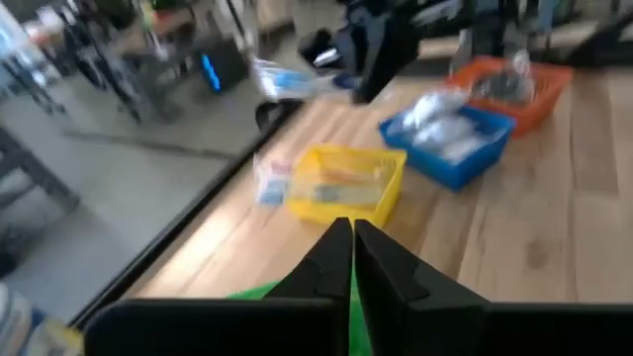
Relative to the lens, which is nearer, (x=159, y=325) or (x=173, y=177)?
(x=159, y=325)

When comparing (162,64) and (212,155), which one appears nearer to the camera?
(212,155)

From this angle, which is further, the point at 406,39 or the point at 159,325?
the point at 406,39

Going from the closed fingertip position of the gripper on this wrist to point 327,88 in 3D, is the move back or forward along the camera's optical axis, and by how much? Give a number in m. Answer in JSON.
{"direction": "forward", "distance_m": 0.240}

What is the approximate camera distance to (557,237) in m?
0.331

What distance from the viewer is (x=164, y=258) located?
1.558 ft

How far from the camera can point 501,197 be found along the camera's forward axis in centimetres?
38.9

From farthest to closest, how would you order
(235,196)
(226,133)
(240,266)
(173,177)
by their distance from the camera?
(226,133) → (173,177) → (235,196) → (240,266)

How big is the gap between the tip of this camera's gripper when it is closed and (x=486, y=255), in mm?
291

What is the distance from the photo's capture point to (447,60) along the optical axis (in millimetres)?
687

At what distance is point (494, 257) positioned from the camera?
335mm

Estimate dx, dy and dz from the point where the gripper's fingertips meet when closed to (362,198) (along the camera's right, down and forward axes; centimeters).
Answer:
(4.7, 0.3, 30.6)

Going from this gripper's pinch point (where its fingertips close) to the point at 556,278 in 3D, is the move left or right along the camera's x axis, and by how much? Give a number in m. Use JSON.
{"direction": "right", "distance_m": 0.217}

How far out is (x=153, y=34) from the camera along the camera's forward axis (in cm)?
307.3

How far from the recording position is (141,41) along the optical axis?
308.6cm

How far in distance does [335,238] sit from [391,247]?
15 mm

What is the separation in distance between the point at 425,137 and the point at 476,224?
12.6 centimetres

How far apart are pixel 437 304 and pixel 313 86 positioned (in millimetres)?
330

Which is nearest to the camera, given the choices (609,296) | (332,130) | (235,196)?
(609,296)

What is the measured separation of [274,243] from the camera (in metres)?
0.438

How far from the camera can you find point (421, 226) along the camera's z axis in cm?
39.0

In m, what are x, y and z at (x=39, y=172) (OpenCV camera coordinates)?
(-1.902, -0.056, 2.154)

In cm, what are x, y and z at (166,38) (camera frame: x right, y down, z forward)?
(-151.6, -142.5, 317.0)

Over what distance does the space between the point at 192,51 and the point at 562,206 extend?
11.948 feet

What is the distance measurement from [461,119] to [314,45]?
21.2 cm

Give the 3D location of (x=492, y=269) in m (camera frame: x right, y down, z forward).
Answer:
(0.178, 0.091, 0.326)

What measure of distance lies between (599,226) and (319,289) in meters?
0.395
